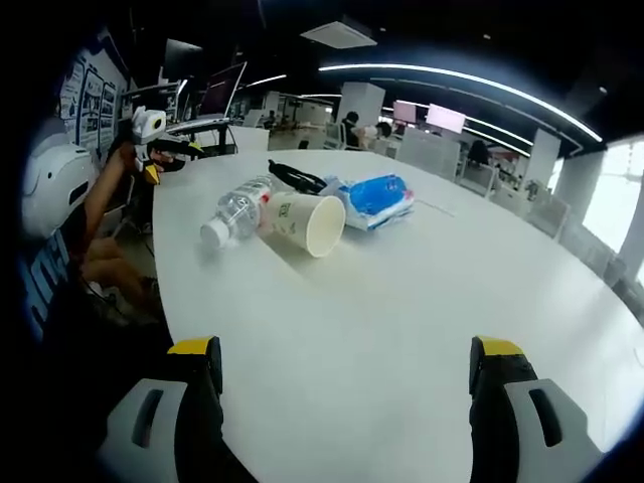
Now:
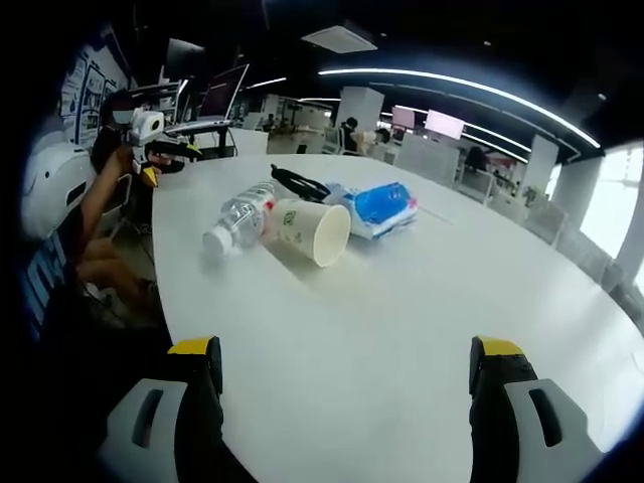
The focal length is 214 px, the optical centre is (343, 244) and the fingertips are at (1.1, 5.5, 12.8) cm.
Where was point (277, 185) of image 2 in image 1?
[274, 179]
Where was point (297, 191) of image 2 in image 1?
[293, 185]
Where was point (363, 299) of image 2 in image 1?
[358, 289]
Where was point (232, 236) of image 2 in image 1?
[229, 229]
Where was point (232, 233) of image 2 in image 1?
[229, 226]
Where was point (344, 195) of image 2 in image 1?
[339, 187]
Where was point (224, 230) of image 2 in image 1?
[221, 223]
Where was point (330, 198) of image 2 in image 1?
[326, 191]
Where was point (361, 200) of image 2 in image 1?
[356, 192]
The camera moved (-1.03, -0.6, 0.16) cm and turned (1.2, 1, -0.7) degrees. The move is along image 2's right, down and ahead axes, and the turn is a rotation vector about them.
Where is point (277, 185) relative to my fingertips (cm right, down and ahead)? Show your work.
Match in image 1: (274, 179)
Lens distortion: small
Corrected for the turn = (274, 179) rotated by (-1.2, -1, 0.7) degrees = (271, 183)
Disparity in x = 271 - 277 = -6 px, too small to triangulate
Estimated depth: about 31.5 cm
Right of the camera: about -10.5 cm
Down from the camera: about -9.2 cm
From the fingertips = (right, down, depth) - fingertips = (-10.5, -9.2, 31.5) - (1.1, 5.5, 12.8) = (-11.6, -14.7, 18.7) cm
Is that point where the fingertips would close? no
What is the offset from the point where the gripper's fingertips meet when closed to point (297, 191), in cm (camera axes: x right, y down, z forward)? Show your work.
Match in image 1: (293, 185)
Lens distortion: small
Corrected for the turn = (293, 185) rotated by (-1.2, -1, 0.7) degrees = (290, 189)
Disparity in x = 290 - 297 = -7 px, too small to triangulate
Estimated depth: about 32.7 cm
Right of the camera: about -7.4 cm
Down from the camera: about -8.4 cm
From the fingertips = (right, down, depth) - fingertips = (-7.4, -8.4, 32.7) - (1.1, 5.5, 12.8) = (-8.5, -13.9, 19.9) cm
Is that point where the fingertips would close? no
